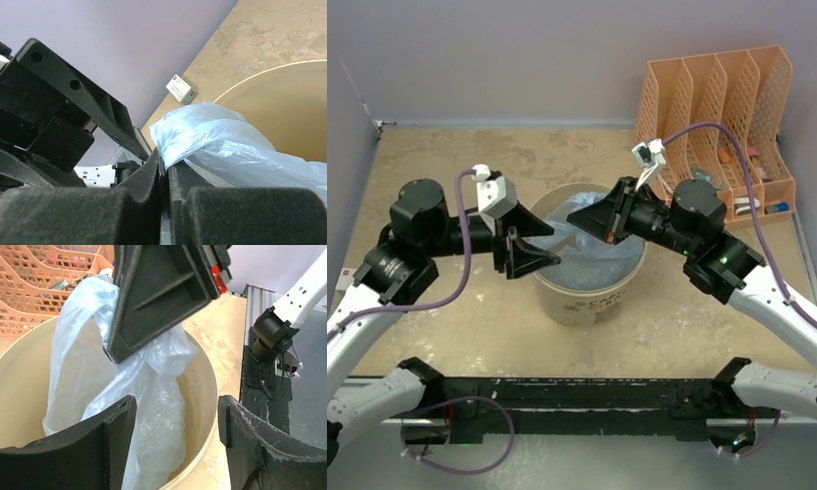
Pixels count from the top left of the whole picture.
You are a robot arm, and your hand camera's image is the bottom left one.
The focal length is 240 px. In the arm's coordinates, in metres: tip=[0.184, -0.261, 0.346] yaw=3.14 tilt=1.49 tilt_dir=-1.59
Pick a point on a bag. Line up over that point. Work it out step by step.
Bag: at (120, 369)
Where the gripper would land: (167, 467)
Error right in the image ~ -0.040 m
Error up in the image ~ 0.021 m
Image right, in the arm's axes = (cos(yaw), sin(yaw)) = (cos(3.14), sin(3.14)) = (-1.000, 0.002)
Image up, in the arm's axes = (-sin(yaw), cos(yaw)) = (-0.002, -1.000)
Move = error right * image right + error up * image up = -0.040 * (-1.000, 0.002) + 0.021 * (-0.002, -1.000) = (0.040, -0.021) m
Target = tip + move = (0.184, -0.261) + (0.040, -0.021) = (0.224, -0.282) m
Distance to move = sqrt(0.040**2 + (-0.021)**2) = 0.045 m
Lined up before moving (within 0.02 m)? 0.045 >= 0.02, so no
